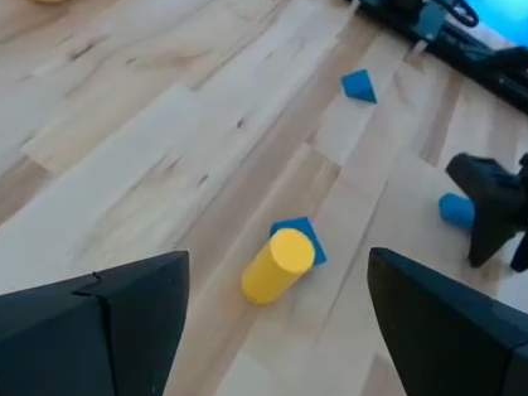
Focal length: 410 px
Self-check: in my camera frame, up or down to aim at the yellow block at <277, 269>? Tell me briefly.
Down, as the camera sees it.
